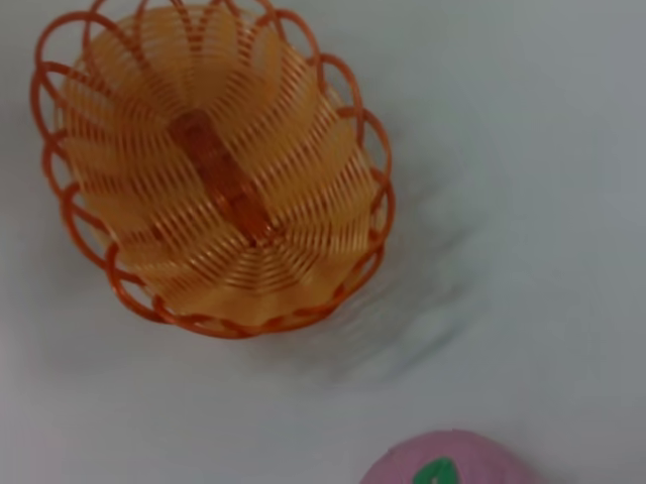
Input: the depth at pixel (122, 457)? I need it in centimeters. Roughly is fine.
Output: 23
Input: Roughly how far is pixel (512, 124) from pixel (213, 210) in the actual scene? I need it in centimeters. Roughly is fine.
Output: 14
Input: Report the depth value at pixel (101, 135). I need it in centimeters. Roughly is fine.
Output: 27
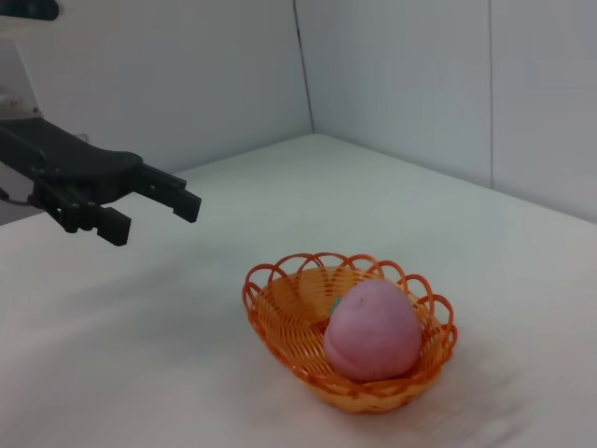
Input: the depth at pixel (3, 279)? I need it in centimeters. Roughly is fine.
Output: 61
Input: Roughly how far is pixel (241, 80) from pixel (135, 300) in the actual scene? I need it in centimeters. Roughly is fine.
Output: 46
Input: Report the depth value at pixel (150, 207). I need it in centimeters. Roughly is fine.
Output: 74
